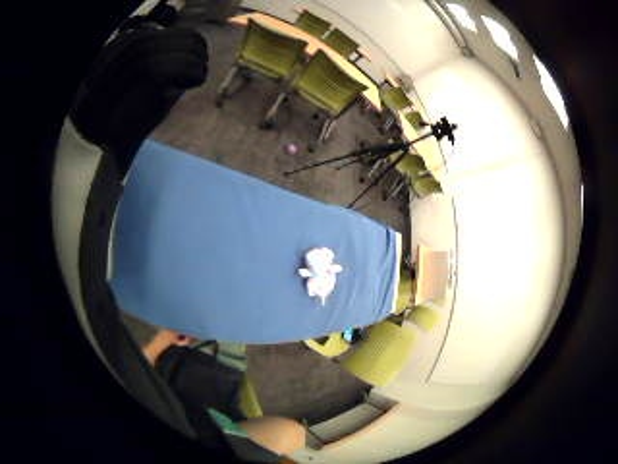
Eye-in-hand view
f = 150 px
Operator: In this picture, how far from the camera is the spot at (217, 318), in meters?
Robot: 0.274 meters
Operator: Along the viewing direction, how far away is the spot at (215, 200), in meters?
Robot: 0.311 meters
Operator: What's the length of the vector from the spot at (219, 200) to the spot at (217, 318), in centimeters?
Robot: 29.3 centimeters
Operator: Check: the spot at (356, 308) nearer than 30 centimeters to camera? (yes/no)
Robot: no
